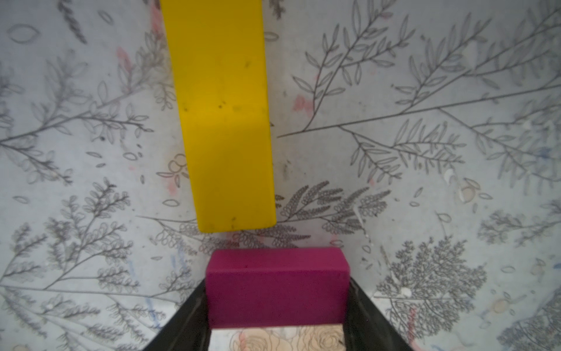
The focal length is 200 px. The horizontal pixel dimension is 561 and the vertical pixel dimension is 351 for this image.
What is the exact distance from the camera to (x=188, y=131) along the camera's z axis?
0.066 metres

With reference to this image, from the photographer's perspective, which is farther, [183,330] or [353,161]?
[353,161]

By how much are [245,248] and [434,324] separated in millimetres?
115

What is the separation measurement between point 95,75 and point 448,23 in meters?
0.136

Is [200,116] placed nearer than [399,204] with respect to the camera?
Yes

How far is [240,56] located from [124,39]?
0.046 meters

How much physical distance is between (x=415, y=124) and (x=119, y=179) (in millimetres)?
127

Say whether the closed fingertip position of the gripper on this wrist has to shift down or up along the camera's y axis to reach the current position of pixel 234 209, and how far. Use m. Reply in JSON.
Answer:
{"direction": "up", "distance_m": 0.039}

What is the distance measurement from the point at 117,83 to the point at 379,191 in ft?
0.379

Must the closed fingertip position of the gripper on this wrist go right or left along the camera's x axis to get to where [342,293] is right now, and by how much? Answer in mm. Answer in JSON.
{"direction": "right", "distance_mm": 27}

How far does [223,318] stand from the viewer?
0.084 metres

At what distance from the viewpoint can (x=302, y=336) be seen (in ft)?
0.354

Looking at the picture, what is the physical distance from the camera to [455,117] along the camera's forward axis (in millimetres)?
84

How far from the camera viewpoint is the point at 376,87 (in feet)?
0.262

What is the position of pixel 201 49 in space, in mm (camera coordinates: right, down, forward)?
(-23, -36, 60)

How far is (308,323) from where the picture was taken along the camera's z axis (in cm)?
8.7

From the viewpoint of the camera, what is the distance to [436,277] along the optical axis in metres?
0.104

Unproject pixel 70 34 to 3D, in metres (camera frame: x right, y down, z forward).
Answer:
(-0.074, -0.047, 0.070)

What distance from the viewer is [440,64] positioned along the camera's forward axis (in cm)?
7.9

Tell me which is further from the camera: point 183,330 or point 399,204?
point 399,204

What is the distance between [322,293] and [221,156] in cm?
6.8

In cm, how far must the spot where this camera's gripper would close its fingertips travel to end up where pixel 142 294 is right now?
6.7

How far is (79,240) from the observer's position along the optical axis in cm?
8.8

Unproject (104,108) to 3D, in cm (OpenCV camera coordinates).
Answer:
(-6.7, -2.4, 7.6)

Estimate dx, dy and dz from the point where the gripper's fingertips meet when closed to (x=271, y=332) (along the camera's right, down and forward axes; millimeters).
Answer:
(-4, 28, 11)
